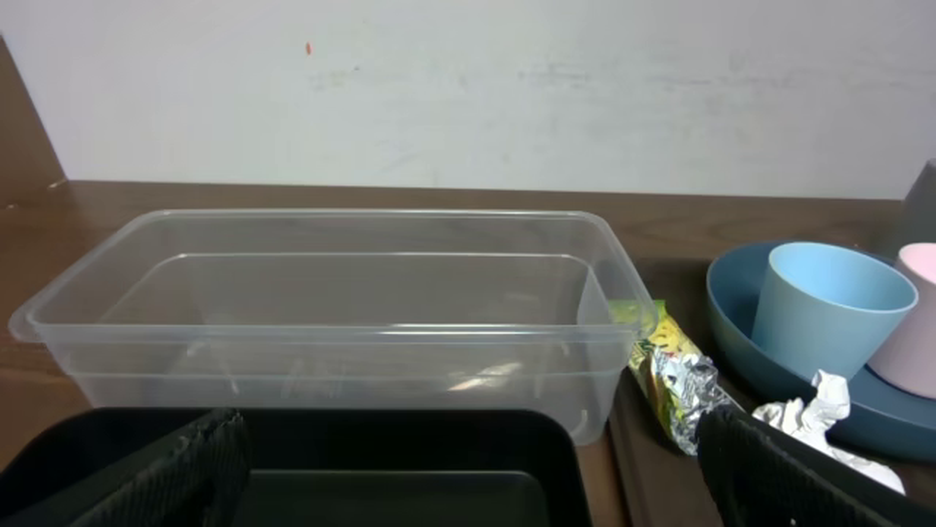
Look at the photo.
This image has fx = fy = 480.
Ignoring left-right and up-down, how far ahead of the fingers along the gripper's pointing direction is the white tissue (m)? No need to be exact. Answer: 0.11 meters
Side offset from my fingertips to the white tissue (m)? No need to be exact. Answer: 0.17 meters to the right
